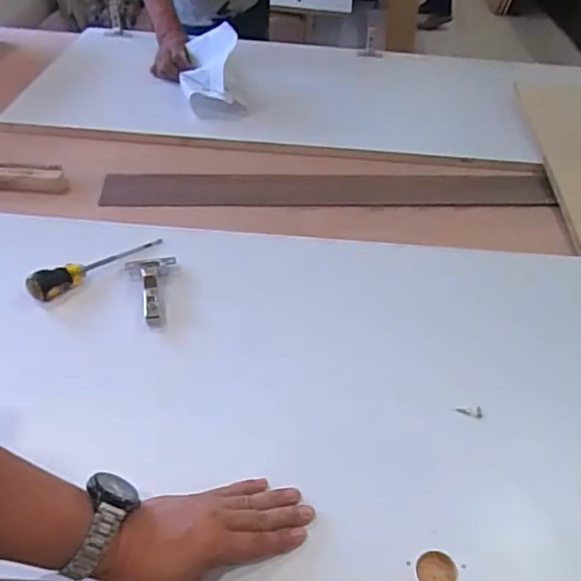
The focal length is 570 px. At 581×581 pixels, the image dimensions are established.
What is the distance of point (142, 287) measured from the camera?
69.6 centimetres

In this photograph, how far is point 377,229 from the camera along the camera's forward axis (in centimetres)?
84.9

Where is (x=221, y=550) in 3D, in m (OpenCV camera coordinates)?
(-0.052, 0.199, 0.435)

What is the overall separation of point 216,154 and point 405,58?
58.5 cm

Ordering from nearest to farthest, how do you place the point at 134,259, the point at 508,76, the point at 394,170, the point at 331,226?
the point at 134,259, the point at 331,226, the point at 394,170, the point at 508,76

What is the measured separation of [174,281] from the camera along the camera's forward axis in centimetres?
71.8

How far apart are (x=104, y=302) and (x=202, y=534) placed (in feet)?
1.155

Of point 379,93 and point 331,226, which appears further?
point 379,93

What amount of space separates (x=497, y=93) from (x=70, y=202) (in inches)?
34.70

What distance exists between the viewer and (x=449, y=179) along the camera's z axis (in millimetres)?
935

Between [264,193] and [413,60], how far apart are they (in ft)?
2.048

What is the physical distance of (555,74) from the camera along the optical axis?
125.8 cm

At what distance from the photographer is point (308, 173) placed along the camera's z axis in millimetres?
949

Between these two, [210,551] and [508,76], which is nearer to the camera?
[210,551]

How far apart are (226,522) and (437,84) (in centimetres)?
107.8

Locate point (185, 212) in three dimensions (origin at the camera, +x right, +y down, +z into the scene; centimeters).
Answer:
(-15.5, -11.8, 87.6)

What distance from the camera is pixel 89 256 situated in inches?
28.42

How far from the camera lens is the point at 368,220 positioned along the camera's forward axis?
86.8 centimetres

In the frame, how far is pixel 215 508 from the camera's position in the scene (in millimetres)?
464

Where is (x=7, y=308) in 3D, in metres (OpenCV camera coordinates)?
(-0.323, 0.021, 0.684)

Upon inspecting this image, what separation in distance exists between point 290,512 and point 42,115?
1.006m

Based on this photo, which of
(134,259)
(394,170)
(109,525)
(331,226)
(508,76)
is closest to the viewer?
(109,525)

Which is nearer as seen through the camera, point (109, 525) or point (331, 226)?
point (109, 525)
